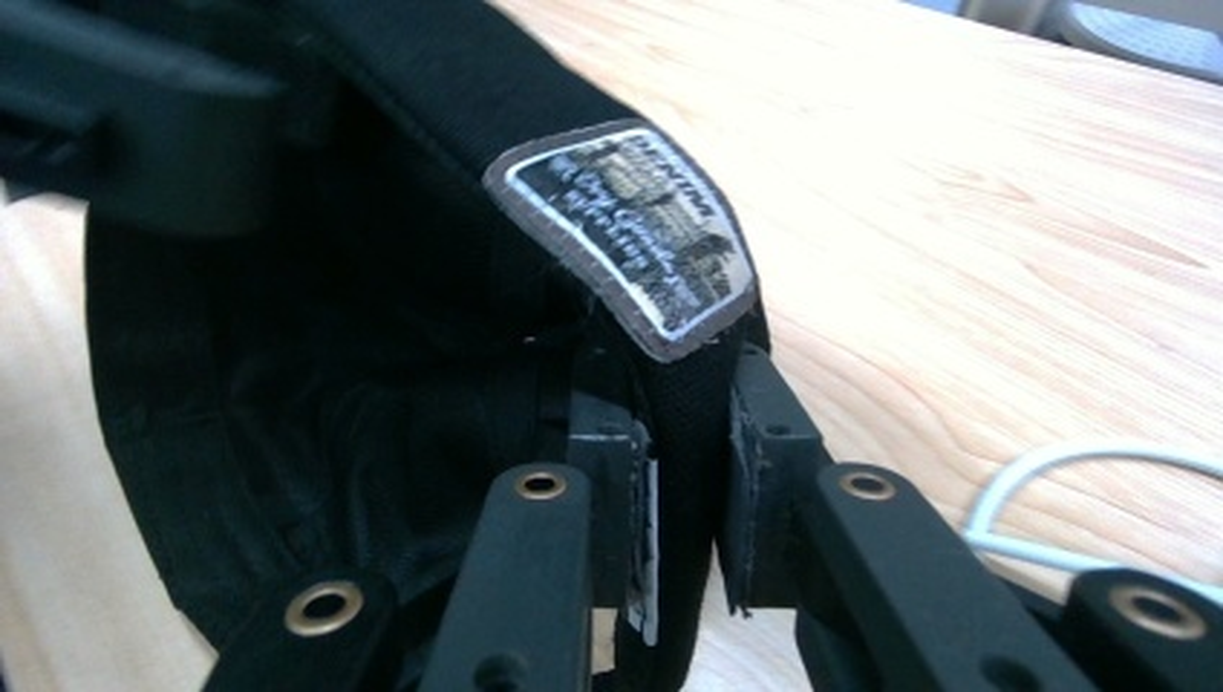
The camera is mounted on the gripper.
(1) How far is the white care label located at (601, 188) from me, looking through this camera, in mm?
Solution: 84
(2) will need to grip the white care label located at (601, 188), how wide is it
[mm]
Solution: 35
